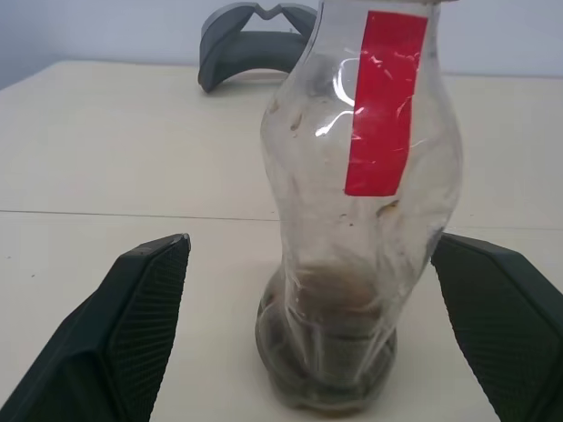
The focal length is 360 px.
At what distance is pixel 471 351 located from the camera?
0.259 ft

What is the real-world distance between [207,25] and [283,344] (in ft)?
1.470

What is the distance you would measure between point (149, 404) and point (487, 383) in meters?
0.069

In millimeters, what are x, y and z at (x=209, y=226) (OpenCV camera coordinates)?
(-47, 10, 236)

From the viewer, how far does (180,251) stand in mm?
94

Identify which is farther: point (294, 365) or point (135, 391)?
point (294, 365)

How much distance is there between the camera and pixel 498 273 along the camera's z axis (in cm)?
7.2

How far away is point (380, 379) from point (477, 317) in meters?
0.073

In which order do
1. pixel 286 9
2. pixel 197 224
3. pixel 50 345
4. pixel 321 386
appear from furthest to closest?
pixel 286 9, pixel 197 224, pixel 321 386, pixel 50 345

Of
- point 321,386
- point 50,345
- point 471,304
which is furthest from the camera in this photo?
point 321,386

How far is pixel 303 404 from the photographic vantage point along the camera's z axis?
141 millimetres

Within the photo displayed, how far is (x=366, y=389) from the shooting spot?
5.30 inches

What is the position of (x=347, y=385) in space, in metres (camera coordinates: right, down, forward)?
(0.024, 0.064, 0.131)

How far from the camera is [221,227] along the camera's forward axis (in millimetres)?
234

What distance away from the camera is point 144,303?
0.226ft

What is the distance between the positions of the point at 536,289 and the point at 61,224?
256mm

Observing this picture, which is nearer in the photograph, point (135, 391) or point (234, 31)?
point (135, 391)

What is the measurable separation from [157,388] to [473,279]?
2.84 inches

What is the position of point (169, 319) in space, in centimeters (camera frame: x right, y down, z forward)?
(-2.6, 2.5, 8.2)

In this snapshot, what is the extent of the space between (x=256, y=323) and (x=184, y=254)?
2.58 inches

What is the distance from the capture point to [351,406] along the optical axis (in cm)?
13.8

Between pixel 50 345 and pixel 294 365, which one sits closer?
pixel 50 345

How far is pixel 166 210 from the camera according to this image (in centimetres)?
25.1
